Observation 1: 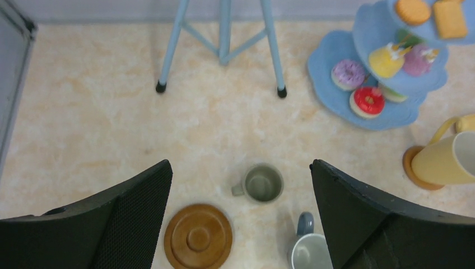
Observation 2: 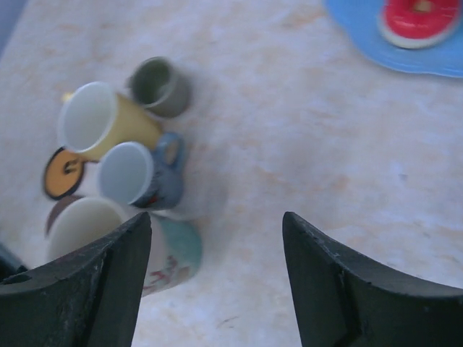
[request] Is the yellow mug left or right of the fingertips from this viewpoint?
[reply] left
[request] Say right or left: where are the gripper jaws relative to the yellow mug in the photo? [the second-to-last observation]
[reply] left
